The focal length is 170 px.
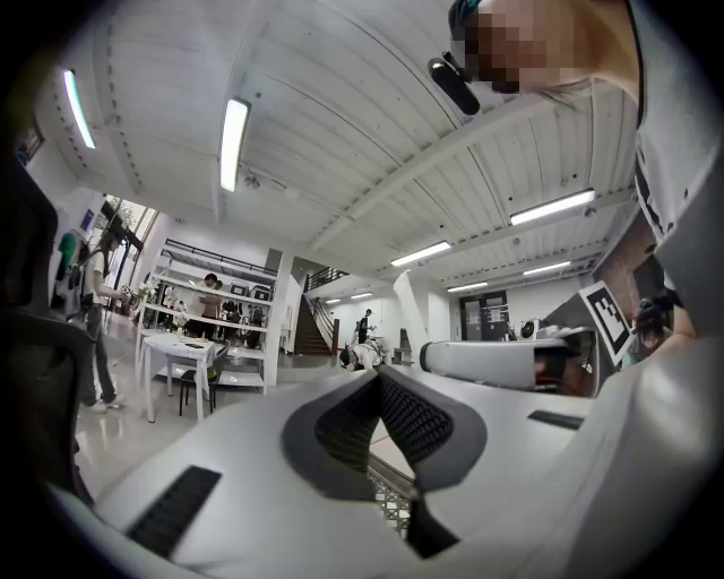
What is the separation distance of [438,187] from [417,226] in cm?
80.9

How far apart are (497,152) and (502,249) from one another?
89.97 inches

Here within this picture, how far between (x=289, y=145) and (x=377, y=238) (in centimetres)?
194.7

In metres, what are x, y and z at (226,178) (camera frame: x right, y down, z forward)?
(-1.441, -1.092, 1.227)

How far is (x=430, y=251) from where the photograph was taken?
2.51m

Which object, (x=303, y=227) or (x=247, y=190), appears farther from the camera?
(x=303, y=227)

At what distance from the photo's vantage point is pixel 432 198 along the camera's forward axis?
193.1 cm

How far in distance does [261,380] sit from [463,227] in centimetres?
378.5

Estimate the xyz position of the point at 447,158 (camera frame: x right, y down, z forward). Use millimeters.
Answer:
(758, -1277, 1376)

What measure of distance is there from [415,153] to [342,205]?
116.8cm

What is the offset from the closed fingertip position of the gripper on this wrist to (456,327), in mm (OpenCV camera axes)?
(2728, 1243, 4952)

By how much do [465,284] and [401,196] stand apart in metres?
3.42

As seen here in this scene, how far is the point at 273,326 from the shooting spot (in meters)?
2.39

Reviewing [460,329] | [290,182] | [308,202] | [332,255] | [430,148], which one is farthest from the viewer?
[460,329]

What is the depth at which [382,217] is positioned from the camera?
2.39 metres

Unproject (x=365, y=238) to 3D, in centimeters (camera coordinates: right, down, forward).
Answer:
(-8.8, -87.0, 294.8)

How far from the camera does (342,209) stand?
2258 millimetres

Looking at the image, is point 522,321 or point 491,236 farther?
point 522,321

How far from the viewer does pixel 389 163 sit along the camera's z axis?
4.991 feet

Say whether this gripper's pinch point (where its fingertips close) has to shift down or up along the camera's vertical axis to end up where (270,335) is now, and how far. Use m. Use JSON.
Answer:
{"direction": "down", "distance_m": 0.685}

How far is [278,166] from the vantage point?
59.86 inches

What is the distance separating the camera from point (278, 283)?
2658 mm

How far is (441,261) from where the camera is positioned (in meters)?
3.69

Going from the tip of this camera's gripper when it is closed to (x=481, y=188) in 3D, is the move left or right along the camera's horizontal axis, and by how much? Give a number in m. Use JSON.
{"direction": "right", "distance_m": 1.294}

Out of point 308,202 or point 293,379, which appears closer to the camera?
point 308,202

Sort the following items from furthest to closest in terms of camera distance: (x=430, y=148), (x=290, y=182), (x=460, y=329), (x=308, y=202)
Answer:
(x=460, y=329), (x=308, y=202), (x=290, y=182), (x=430, y=148)

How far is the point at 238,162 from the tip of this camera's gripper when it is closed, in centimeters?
195.4
